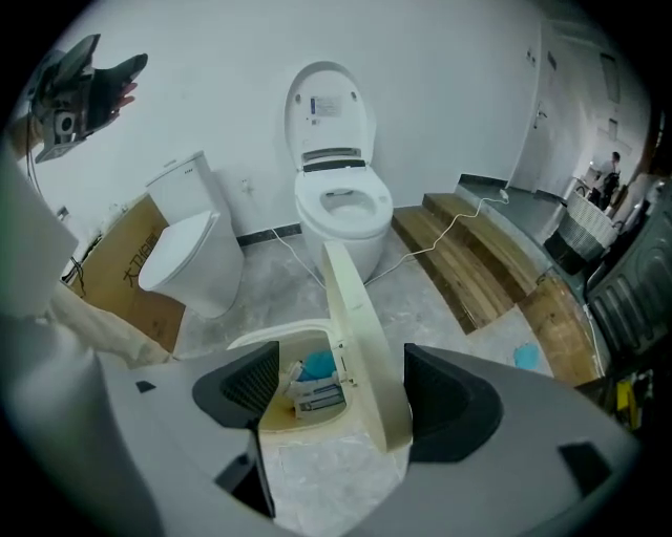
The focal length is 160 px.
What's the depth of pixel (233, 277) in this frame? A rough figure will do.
0.80 m
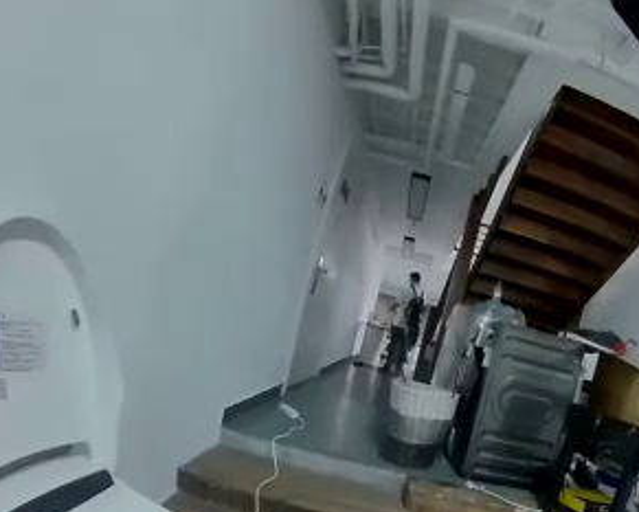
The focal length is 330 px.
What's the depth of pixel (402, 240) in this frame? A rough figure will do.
4.41 m
